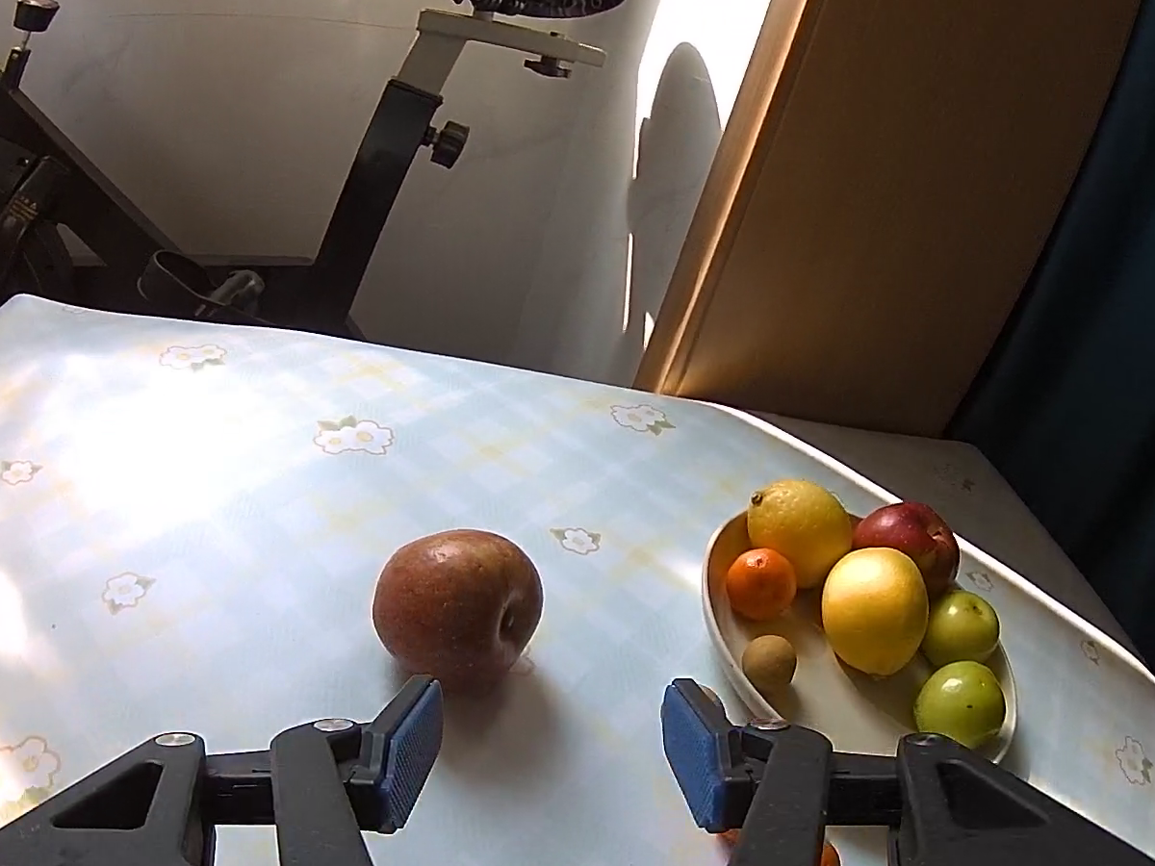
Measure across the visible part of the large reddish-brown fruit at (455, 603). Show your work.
Actual span ≈ 6.3 cm
Edge pixels: (380, 573), (532, 635)
Span in the image = √((532 − 380)² + (635 − 573)²) = 164 px
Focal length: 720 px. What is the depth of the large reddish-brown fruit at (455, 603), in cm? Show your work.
Distance = focal length × actual span ÷ span in the image = 720 × 6.3 ÷ 164 = 27.7 cm
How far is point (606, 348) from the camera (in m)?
0.733
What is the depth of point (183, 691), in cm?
24.5
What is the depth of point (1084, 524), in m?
0.550
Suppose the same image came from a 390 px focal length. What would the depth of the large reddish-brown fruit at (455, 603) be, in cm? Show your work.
Distance = focal length × actual span ÷ span in the image = 390 × 6.3 ÷ 164 = 15.0 cm
